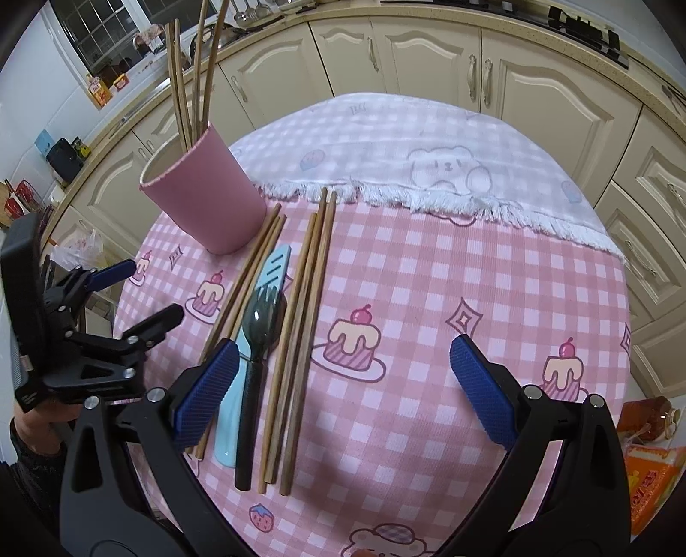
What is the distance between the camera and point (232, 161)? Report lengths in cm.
Around 20.3 cm.
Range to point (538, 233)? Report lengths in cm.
The depth is 17.3 cm.
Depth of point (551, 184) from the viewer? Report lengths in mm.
About 186 mm.
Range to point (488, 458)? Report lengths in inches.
About 4.4 in.
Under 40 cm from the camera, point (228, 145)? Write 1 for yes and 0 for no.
0
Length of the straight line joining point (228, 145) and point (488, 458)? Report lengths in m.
Approximately 1.264 m.
